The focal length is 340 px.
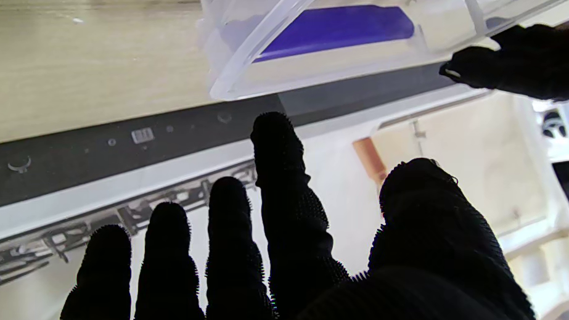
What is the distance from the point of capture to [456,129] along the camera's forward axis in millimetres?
782

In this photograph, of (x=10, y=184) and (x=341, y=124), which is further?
(x=341, y=124)

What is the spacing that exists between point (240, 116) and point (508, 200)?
0.68 metres

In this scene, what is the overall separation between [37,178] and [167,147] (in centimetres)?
15.4

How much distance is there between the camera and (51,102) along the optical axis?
0.28 m

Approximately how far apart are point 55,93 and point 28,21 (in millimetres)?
121

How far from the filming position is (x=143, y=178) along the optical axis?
42.3 cm

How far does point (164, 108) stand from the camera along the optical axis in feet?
1.40

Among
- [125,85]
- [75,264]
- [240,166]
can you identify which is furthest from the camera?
[240,166]

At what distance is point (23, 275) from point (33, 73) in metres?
0.23

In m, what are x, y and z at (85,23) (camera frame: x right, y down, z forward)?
(-0.115, -0.079, 0.181)

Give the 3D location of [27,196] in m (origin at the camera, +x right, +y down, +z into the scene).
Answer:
(-0.283, 0.041, 0.350)

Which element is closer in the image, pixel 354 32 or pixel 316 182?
pixel 354 32

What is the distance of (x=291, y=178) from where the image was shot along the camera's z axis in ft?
0.36

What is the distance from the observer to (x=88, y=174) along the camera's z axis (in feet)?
1.27

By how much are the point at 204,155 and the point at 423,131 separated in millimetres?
490

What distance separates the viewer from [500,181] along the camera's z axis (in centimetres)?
82.2

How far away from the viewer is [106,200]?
39.2 cm

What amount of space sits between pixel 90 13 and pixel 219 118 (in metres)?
0.33

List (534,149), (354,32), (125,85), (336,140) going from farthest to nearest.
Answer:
1. (534,149)
2. (336,140)
3. (125,85)
4. (354,32)

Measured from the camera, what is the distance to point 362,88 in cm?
68.8

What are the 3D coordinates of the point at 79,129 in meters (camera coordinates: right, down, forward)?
(-0.252, -0.037, 0.392)

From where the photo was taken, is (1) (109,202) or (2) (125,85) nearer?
(2) (125,85)
